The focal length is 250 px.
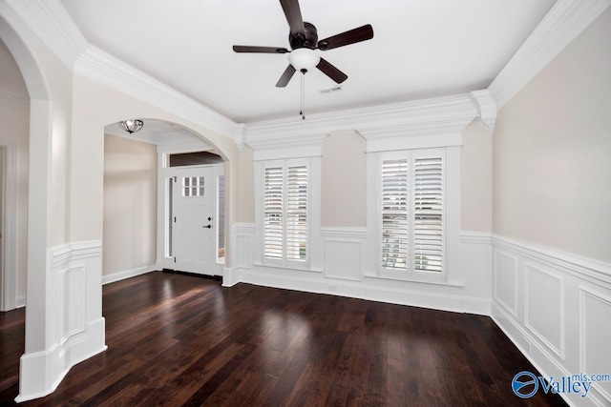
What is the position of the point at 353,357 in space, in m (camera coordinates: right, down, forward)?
(0.43, 1.38, 2.21)

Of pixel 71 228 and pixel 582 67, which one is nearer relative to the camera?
pixel 582 67

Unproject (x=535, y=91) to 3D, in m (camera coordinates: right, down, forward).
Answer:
(1.99, -0.97, 2.15)

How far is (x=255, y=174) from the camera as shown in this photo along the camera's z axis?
4207 mm

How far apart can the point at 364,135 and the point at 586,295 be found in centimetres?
269

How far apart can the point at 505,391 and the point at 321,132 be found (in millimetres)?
3397

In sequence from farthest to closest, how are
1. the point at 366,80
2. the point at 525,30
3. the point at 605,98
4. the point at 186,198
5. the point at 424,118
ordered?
1. the point at 186,198
2. the point at 424,118
3. the point at 366,80
4. the point at 525,30
5. the point at 605,98

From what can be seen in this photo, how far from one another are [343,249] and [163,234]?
361cm

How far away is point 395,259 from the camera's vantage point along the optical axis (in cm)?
342

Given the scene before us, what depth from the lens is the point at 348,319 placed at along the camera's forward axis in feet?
9.68

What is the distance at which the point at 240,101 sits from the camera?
10.9 ft

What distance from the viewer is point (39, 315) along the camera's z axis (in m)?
1.80

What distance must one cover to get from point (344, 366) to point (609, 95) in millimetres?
2536

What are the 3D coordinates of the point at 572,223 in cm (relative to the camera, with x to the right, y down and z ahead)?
(185, 14, 172)

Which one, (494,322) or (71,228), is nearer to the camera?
(71,228)

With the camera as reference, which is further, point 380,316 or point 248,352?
point 380,316

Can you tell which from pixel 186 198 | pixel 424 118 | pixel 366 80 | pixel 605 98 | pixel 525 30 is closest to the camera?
pixel 605 98

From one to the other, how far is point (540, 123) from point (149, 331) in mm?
4185

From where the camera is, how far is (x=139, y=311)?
10.2 feet

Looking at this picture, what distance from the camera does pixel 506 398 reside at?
5.74ft

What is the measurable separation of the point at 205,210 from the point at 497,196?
4.50m

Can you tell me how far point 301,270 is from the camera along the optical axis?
390 cm

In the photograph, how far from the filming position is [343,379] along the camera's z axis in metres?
1.94
